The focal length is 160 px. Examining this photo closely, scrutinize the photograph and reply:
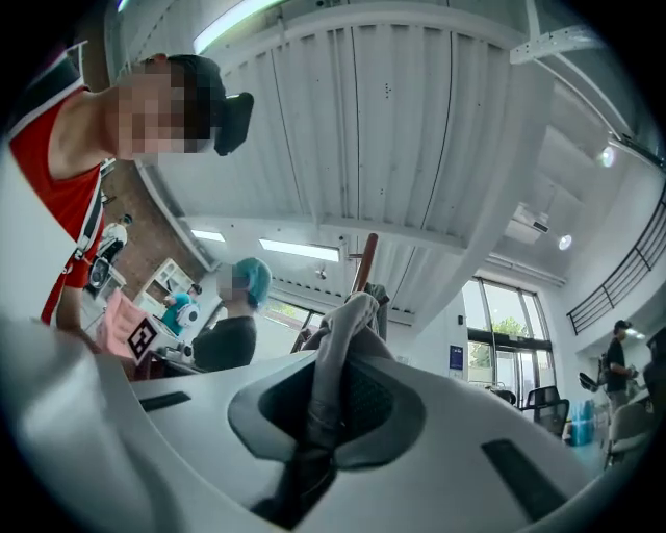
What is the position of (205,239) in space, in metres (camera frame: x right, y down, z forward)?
(-3.489, -0.732, 3.561)

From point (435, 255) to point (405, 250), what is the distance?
0.388 metres

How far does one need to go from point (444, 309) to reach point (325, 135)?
12.084ft

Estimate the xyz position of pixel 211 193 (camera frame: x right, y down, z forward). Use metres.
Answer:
(-2.124, -1.285, 2.189)

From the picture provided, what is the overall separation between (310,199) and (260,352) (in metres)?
3.189

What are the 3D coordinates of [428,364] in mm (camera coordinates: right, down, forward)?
(1686, 1753, 2295)

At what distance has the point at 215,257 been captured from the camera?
13.727 ft

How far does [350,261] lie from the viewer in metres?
2.375

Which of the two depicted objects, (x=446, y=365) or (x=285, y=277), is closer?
(x=446, y=365)

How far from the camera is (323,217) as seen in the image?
185.4 centimetres

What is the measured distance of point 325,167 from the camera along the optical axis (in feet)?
4.732

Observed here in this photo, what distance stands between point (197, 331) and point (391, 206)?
200.02 inches

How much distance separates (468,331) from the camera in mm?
2645

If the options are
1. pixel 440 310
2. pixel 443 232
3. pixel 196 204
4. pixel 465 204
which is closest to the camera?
pixel 465 204

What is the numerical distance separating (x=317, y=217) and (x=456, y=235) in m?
1.574

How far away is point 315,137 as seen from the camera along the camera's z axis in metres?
1.238

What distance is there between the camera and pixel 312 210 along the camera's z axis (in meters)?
1.674

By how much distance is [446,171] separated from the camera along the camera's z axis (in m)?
1.074

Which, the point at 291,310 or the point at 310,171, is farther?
the point at 291,310

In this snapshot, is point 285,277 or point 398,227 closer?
point 398,227

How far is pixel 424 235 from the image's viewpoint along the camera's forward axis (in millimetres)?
1497

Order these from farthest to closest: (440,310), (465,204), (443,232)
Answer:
(440,310)
(443,232)
(465,204)

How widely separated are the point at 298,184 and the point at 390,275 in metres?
1.778
